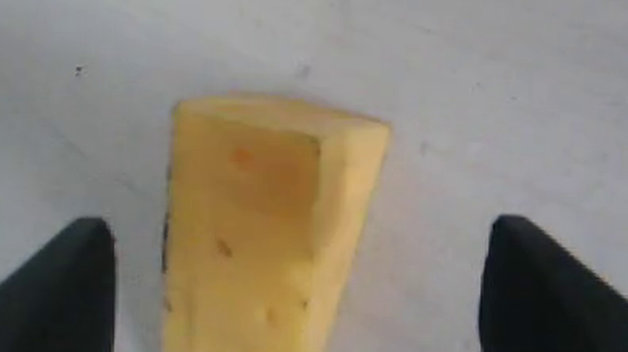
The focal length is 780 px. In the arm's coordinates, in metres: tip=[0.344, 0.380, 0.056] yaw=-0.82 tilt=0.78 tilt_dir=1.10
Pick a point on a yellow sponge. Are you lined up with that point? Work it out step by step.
Yellow sponge: at (265, 254)
Where the gripper would land, going straight down: (379, 300)
Error right in the image ≈ -0.016 m
Error up in the image ≈ 0.007 m
Image right, in the arm's axes = (cos(yaw), sin(yaw)) = (cos(-0.82), sin(-0.82)) = (0.682, -0.731)
Image up, in the arm's axes = (-sin(yaw), cos(yaw)) = (0.731, 0.682)
Move = error right · image right + error up · image up = -0.016 · (0.682, -0.731) + 0.007 · (0.731, 0.682) = (-0.006, 0.016) m
Goal = tip + move = (0.344, 0.380) + (-0.006, 0.016) = (0.338, 0.396) m
Distance to move = √((-0.006)² + 0.016²) = 0.017 m
Lined up (within 0.02 m)? 0.017 < 0.02, so yes
